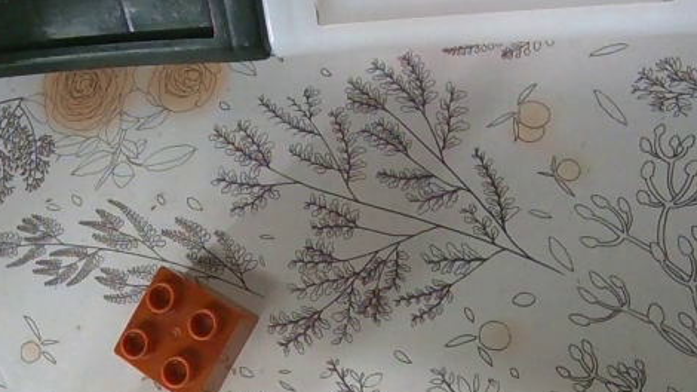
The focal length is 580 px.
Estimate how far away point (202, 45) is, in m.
0.177
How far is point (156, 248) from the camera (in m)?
0.205
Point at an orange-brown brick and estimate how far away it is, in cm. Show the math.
Pixel: (186, 333)
Edges: (136, 310), (232, 365)
Apparent span = √((232 - 136)² + (365 - 310)²) = 111 px
True span ≈ 3.4 cm
Distance from the camera = focal length · true span / apparent span = 580 · 3.4 / 111 = 17.8 cm
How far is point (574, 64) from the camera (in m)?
0.179
